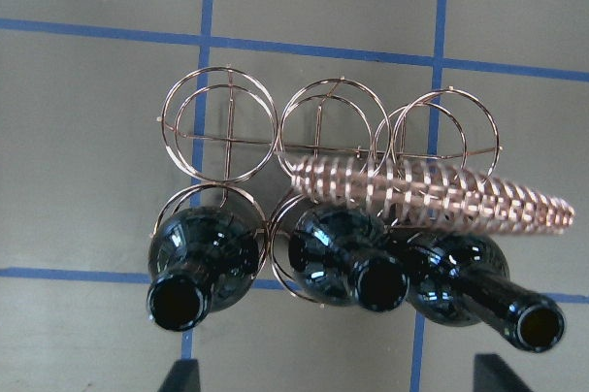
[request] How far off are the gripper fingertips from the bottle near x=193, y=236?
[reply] 14.3 cm.
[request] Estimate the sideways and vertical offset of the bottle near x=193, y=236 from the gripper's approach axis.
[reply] Left 7.7 cm and up 2.7 cm.
